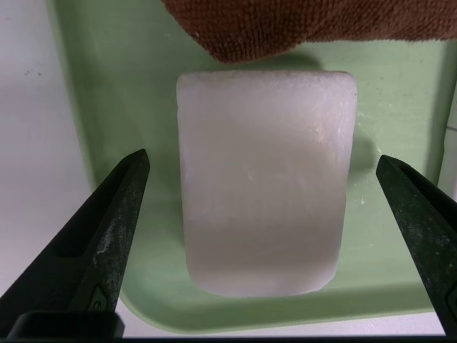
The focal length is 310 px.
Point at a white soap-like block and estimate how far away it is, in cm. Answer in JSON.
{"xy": [265, 120], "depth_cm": 9.5}
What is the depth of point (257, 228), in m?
0.106
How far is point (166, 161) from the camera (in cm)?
12.3
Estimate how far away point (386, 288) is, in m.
0.154
